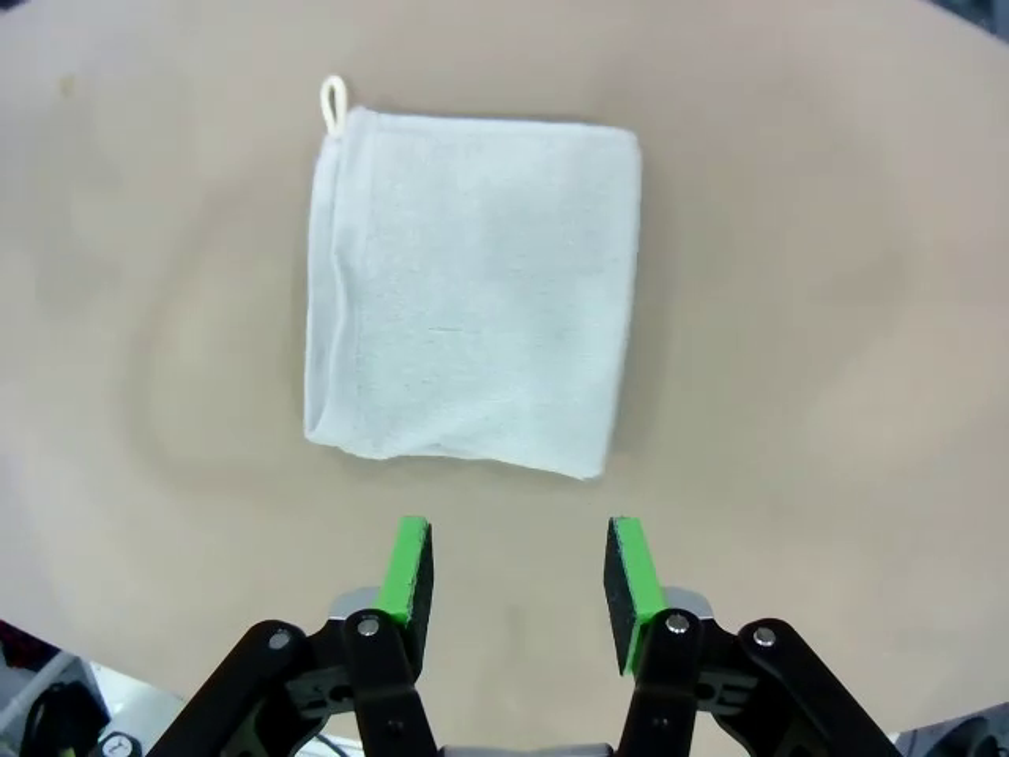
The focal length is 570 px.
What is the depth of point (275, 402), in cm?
33.1
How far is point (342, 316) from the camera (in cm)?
31.3
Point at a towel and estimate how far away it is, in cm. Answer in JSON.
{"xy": [475, 240], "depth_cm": 30.1}
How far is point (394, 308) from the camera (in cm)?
31.1
